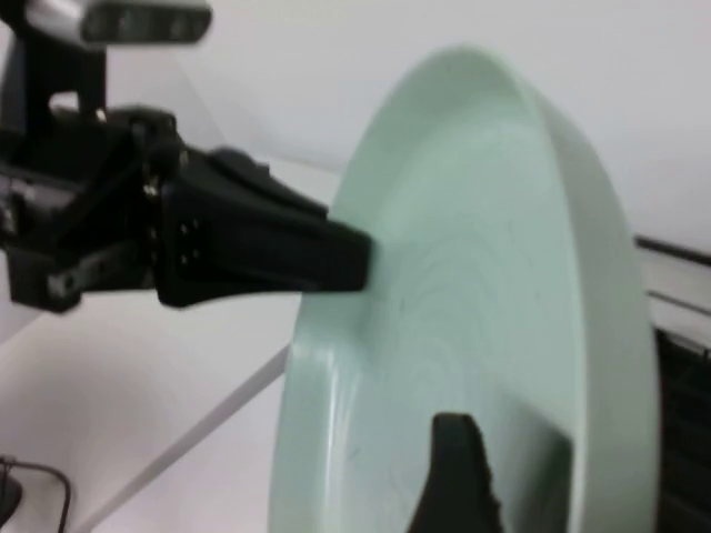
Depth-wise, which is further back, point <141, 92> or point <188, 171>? Point <141, 92>
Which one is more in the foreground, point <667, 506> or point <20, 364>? Point <667, 506>
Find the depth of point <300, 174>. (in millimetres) 944 mm
